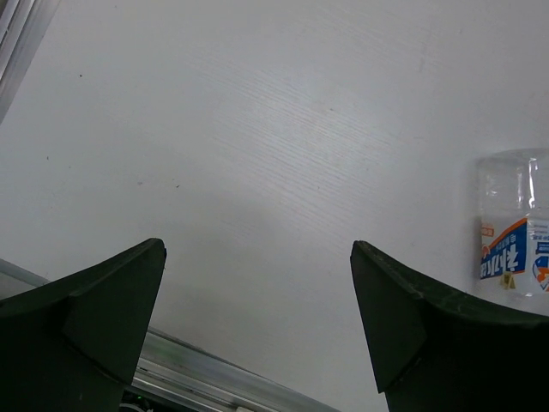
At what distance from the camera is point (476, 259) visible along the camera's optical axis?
1.220 feet

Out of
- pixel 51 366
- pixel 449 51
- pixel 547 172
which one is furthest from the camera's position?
pixel 449 51

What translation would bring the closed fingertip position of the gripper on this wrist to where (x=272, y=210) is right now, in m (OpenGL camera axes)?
(0.010, 0.015, -0.210)

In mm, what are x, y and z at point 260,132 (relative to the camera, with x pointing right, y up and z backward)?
(-8, 81, -357)

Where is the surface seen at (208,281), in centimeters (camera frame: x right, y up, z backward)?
(-6.3, -7.6, -35.7)

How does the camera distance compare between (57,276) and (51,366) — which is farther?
(57,276)

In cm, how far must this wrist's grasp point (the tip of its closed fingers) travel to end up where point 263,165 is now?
21.8

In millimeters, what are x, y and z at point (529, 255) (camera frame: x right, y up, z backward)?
(244, -43, -311)

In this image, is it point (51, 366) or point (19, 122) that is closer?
point (51, 366)

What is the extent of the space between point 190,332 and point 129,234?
0.400 ft

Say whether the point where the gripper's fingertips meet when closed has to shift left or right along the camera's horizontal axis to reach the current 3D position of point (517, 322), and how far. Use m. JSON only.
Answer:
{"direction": "right", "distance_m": 0.048}

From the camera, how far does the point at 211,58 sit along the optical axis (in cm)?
35.3

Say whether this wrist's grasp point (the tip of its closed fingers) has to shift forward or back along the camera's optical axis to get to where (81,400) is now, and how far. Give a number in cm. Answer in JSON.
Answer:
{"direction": "back", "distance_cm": 6.1}

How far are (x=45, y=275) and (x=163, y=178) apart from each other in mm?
160

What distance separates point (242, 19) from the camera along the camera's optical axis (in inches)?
13.90

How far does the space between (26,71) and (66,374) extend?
38.0cm

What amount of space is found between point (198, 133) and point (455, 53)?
0.960ft

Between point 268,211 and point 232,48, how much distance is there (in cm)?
17.6

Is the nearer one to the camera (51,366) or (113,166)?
(51,366)

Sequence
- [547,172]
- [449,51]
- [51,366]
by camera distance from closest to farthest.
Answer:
[51,366], [547,172], [449,51]

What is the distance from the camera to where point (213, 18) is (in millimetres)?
352

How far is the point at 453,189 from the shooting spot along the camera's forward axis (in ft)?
1.210

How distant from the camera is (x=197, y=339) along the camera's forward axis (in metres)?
0.358

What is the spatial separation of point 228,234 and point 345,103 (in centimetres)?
18.8

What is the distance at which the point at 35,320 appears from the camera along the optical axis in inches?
2.80

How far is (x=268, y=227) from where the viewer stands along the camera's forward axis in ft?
1.179

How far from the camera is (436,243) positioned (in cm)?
36.9
